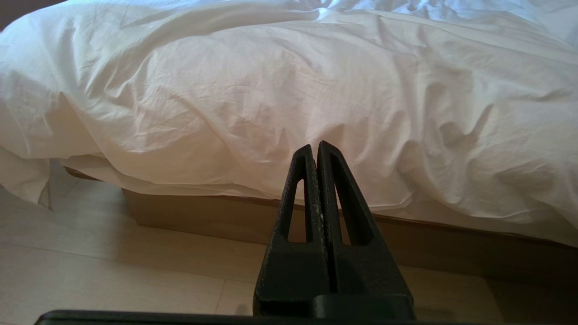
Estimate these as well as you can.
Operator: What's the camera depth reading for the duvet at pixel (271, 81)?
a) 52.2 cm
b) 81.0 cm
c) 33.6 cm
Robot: a)
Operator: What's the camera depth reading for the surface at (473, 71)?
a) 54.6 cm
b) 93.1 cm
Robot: a)
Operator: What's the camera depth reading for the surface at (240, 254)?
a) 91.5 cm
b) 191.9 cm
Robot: a)
